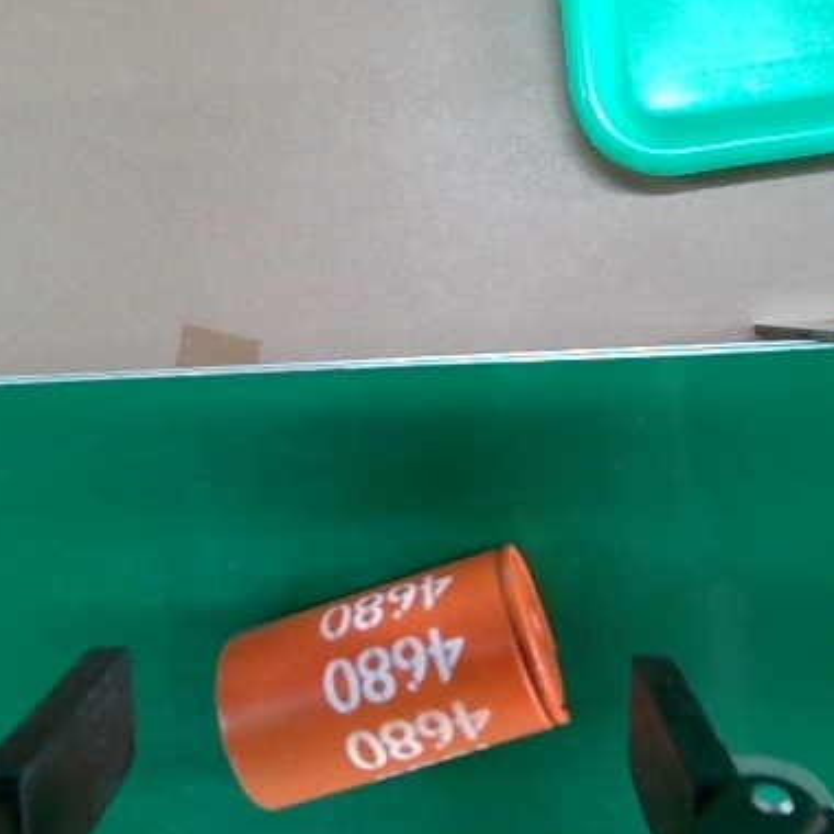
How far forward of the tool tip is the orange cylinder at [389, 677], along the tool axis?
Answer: 38 millimeters in the pointing direction.
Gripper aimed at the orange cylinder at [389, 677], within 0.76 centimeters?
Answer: no
